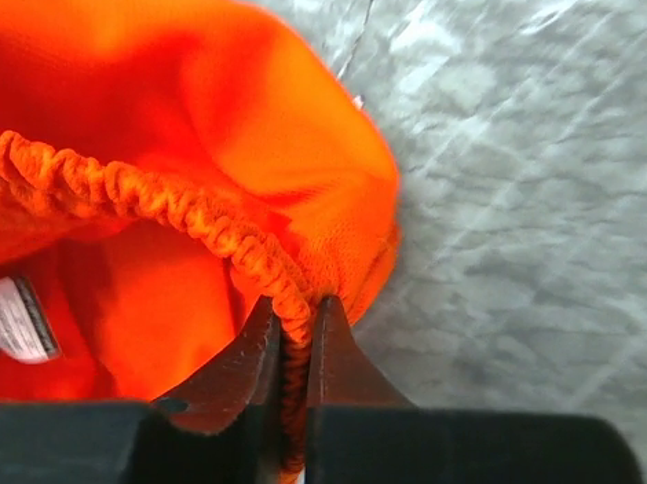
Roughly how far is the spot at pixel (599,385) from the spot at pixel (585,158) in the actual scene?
86 millimetres
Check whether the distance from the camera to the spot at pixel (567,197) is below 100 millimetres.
no
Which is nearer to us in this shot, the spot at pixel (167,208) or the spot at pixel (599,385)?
the spot at pixel (167,208)
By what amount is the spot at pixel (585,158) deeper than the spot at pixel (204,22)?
33 millimetres
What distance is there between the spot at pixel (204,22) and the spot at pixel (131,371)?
132 millimetres
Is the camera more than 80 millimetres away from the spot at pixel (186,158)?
yes
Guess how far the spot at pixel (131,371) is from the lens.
210 millimetres
